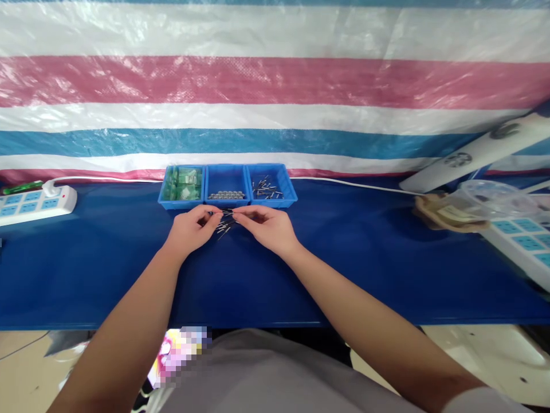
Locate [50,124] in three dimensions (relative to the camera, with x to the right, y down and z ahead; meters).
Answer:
(-0.389, -0.198, 0.213)

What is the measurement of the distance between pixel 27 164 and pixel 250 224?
566mm

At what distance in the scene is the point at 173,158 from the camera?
0.378m

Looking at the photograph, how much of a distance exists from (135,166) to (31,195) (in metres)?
0.257

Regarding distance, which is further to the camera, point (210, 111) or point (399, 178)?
point (399, 178)

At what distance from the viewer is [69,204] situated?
29.1cm

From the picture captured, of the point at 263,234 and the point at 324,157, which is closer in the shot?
the point at 263,234

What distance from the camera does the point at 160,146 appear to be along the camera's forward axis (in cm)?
33.7

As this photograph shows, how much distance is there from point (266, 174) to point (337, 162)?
169 mm

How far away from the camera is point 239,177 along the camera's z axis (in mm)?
461

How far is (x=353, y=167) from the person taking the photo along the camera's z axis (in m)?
0.530

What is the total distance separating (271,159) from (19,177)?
0.666 metres

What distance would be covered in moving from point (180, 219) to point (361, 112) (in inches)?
16.09

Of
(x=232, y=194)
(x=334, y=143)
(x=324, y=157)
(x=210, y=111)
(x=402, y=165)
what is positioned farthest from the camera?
(x=402, y=165)

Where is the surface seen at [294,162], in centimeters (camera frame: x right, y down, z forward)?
(4.3, -14.8, 49.6)

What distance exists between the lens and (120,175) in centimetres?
36.3

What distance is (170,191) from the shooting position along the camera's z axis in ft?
1.190

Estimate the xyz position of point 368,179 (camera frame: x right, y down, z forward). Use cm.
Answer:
(23.6, -9.8, 59.3)

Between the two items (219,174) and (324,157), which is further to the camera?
(324,157)

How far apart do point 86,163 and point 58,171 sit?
11.7 cm

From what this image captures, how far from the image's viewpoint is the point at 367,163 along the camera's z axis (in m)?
0.523

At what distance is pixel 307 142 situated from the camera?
43.5 cm

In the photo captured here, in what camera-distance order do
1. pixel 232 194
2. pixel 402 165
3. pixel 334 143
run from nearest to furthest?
pixel 232 194 < pixel 334 143 < pixel 402 165
